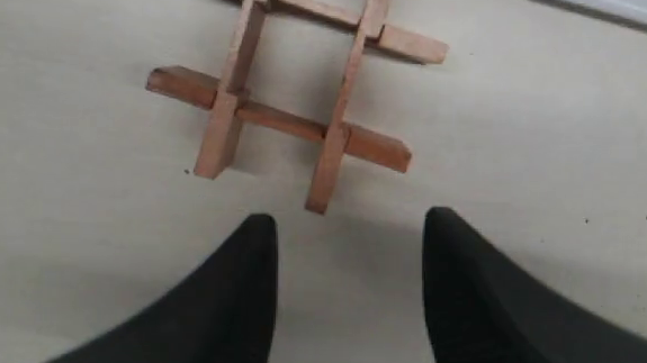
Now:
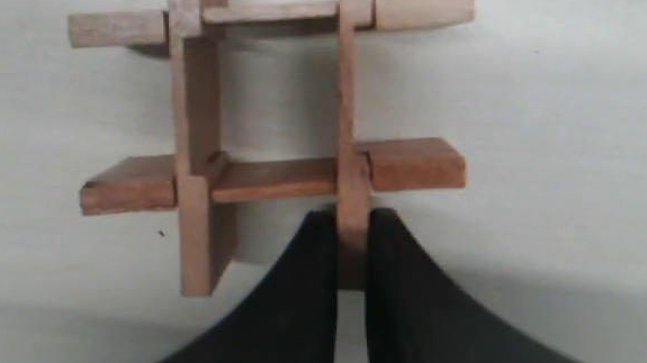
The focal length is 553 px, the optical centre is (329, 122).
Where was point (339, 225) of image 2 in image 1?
[319, 164]
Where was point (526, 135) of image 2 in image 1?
[459, 112]
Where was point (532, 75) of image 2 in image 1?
[465, 69]
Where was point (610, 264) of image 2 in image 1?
[517, 212]
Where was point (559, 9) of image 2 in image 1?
[487, 22]
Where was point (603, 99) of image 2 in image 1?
[516, 89]
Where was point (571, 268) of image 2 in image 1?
[488, 213]
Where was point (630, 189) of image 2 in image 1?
[533, 157]
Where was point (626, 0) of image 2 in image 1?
[534, 19]
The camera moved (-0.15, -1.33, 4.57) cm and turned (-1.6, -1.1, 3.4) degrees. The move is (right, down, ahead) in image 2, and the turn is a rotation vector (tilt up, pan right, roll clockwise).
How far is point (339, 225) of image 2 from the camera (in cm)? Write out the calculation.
Match in image 1: (319, 164)
Lens distortion: small
With the camera's turn undone = (319, 164) rotated by (1.6, 1.1, -3.4) degrees = (332, 149)
Parallax in y = 149 − 225 = -76 px
Pixels from centre = 149 − 122 = 27 px
Depth = (focal length × move down − pixels from centre × move ahead) / parallax = (553 × (-1.33) − 27 × 4.57) / (-76) = (-735.49 − 123.39) / (-76) = -858.88 / (-76) = 11.3 cm
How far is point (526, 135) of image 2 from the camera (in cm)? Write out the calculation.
Match in image 1: (459, 112)
Lens distortion: small
With the camera's turn undone = (459, 112) rotated by (1.6, 1.1, -3.4) degrees = (469, 88)
Parallax in x = 469 − 526 = -57 px
Pixels from centre = 469 − 329 = 140 px
Depth = (focal length × move right − pixels from centre × move ahead) / parallax = (553 × (-0.15) − 140 × 4.57) / (-57) = (-82.95 − 639.8) / (-57) = -722.75 / (-57) = 12.7 cm
